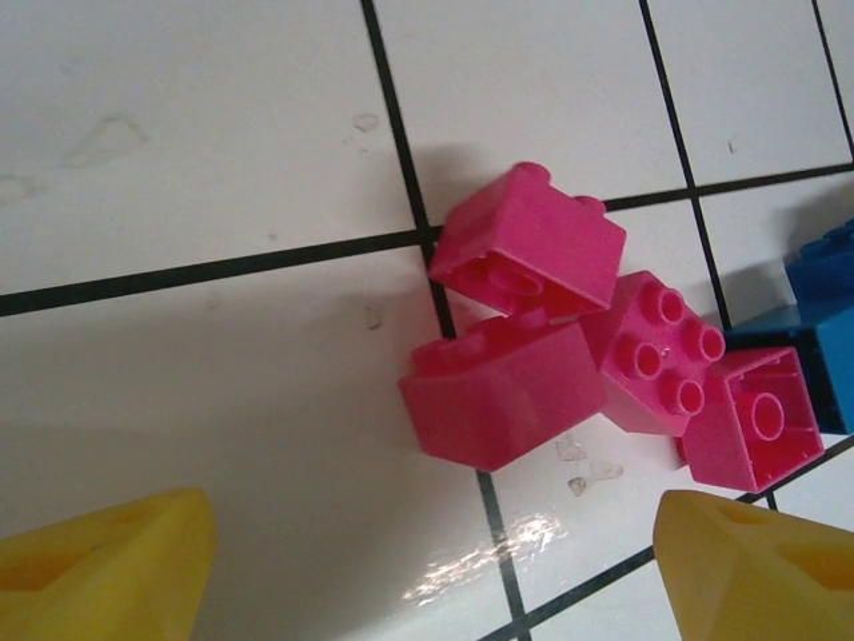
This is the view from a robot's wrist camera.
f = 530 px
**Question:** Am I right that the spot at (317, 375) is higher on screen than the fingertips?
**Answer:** Yes.

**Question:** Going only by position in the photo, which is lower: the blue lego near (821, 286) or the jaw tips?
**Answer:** The jaw tips.

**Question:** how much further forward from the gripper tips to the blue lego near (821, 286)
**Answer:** Around 0.098 metres.

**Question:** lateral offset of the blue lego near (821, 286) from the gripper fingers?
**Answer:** Right: 0.134 metres.

